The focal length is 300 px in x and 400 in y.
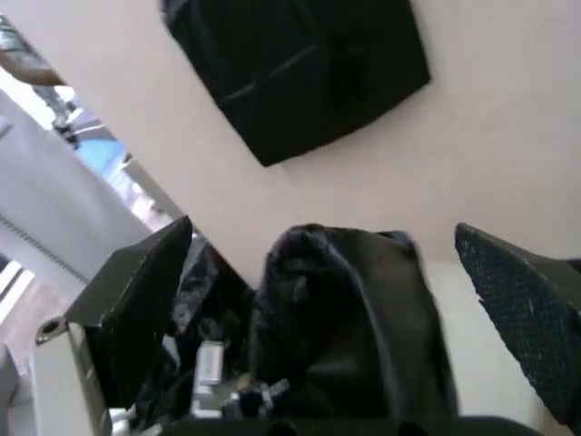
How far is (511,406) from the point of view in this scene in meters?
0.50

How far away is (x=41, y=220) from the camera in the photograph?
1104mm

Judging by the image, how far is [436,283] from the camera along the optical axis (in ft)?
2.14

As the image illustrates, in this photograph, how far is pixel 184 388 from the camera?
936mm

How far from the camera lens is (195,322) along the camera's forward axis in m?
0.95

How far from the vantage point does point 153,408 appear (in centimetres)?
92.0

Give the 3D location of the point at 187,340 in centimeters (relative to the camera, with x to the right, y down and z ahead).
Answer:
(-31.3, 28.8, 94.3)

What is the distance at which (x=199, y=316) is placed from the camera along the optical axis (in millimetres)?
953

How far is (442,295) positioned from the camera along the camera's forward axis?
2.122 ft

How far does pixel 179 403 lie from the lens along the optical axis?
92.4cm
